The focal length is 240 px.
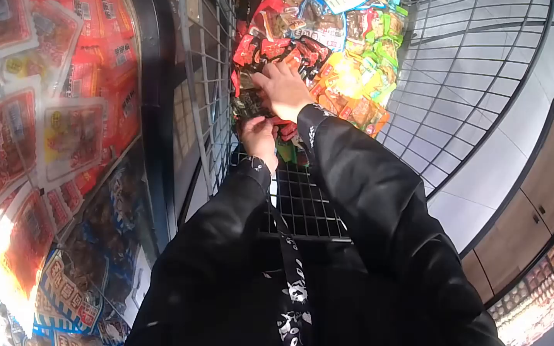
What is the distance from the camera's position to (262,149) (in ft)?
1.35

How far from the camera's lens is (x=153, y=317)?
0.19 metres

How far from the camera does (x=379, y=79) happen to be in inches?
18.13

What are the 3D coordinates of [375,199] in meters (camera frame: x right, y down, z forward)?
(0.123, 0.029, 0.281)

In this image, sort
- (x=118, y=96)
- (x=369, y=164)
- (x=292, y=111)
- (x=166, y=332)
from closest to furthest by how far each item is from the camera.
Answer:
1. (x=166, y=332)
2. (x=118, y=96)
3. (x=369, y=164)
4. (x=292, y=111)

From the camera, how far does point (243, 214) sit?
329mm

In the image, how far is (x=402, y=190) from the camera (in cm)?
25.9

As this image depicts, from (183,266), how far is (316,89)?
1.374ft

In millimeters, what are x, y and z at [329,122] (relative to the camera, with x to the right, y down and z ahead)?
(80, -77, 350)

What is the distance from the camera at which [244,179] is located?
0.36 meters

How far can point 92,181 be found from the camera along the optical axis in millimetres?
179

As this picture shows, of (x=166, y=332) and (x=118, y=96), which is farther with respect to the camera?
(x=118, y=96)

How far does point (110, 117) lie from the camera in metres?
0.20

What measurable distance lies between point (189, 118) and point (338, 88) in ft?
1.12

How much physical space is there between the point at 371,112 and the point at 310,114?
23.3 cm

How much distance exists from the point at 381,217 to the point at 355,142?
10.7 centimetres

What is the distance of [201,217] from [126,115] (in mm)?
169

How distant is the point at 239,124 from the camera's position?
0.54 metres

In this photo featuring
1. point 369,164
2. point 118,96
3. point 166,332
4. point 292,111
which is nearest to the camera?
point 166,332

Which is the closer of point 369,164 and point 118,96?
point 118,96

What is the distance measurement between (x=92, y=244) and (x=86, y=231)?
1.6 centimetres

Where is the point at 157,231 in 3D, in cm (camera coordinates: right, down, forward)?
(-21.7, 10.3, 38.8)
